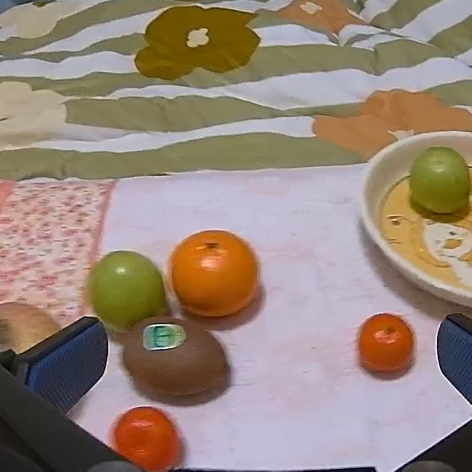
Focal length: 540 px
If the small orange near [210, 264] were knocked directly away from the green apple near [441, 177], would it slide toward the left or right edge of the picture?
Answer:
left
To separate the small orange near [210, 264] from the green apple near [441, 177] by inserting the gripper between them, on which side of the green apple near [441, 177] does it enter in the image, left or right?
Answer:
left
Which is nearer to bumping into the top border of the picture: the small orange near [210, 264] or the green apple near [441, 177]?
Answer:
the green apple
